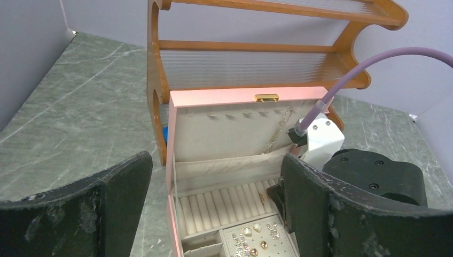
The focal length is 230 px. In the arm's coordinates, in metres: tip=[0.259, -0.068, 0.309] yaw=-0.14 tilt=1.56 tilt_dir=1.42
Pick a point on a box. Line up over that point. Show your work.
Box: pixel (230, 144)
Where the gripper would land: (176, 238)
Gap right in the image ≈ 0.057 m
Gap up in the image ≈ 0.121 m
Image right, in the arm's axes = (cos(yaw), sin(yaw)) = (cos(-0.14), sin(-0.14)) = (0.990, -0.140)
Image up, in the arm's axes = (-sin(yaw), cos(yaw)) = (0.140, 0.990)
Move = gap right × image right + gap up × image up = 0.057 × (0.990, -0.140) + 0.121 × (0.140, 0.990) = (0.073, 0.112) m
New position = tip + move = (0.259, -0.068) + (0.073, 0.112) = (0.332, 0.044) m
Distance to move = √(0.073² + 0.112²) = 0.134 m
Lined up to begin with (within 0.02 m)? 0.134 ≥ 0.02, so no
